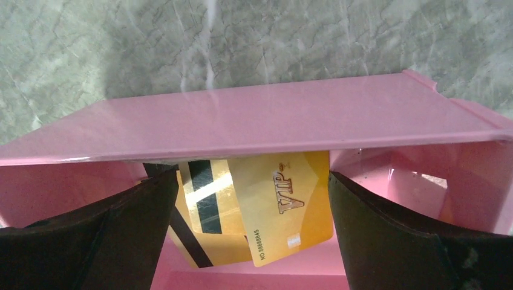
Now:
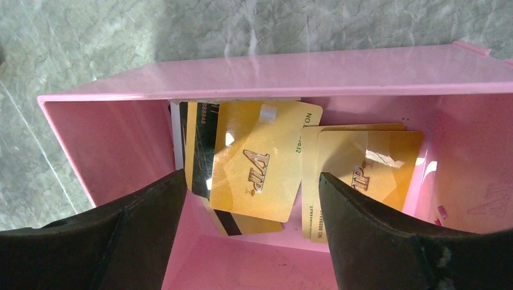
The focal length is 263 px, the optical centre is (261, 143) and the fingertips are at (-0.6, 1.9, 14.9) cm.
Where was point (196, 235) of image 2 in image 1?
[167, 272]
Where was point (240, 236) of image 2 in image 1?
[212, 268]
